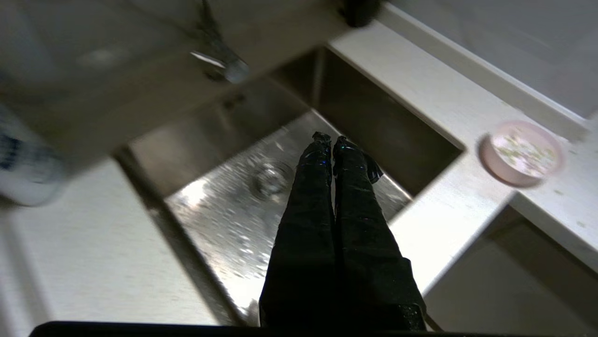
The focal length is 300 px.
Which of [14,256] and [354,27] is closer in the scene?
[14,256]

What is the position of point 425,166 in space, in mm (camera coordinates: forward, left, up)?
(657, -265, 14)

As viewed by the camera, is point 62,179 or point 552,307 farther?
point 552,307

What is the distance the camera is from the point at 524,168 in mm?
488

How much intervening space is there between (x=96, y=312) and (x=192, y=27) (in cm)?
49.0

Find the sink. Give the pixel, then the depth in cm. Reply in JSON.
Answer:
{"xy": [224, 210], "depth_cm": 69.1}

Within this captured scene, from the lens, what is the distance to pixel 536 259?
573mm

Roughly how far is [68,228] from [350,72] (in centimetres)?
59.0

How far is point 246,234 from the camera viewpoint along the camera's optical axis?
2.189 feet

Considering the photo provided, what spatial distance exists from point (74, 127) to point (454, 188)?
657 millimetres

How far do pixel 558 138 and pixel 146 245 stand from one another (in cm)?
73.6

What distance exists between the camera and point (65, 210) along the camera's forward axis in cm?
44.6

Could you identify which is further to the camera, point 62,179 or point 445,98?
point 445,98

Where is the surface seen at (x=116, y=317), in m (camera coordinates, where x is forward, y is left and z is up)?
(0.378, 0.233, -0.180)

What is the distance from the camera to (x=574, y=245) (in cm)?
48.8

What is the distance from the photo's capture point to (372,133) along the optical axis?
2.392ft

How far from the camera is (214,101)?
595 millimetres

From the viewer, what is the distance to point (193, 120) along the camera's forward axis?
1.939 feet
